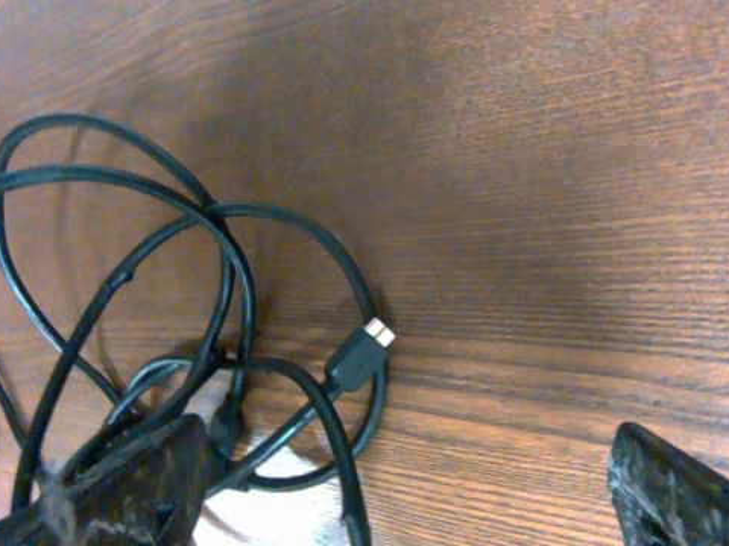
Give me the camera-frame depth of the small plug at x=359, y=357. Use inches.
~7.0 inches
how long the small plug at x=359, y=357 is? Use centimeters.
~2.8 centimeters
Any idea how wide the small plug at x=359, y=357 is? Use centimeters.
~1.6 centimeters
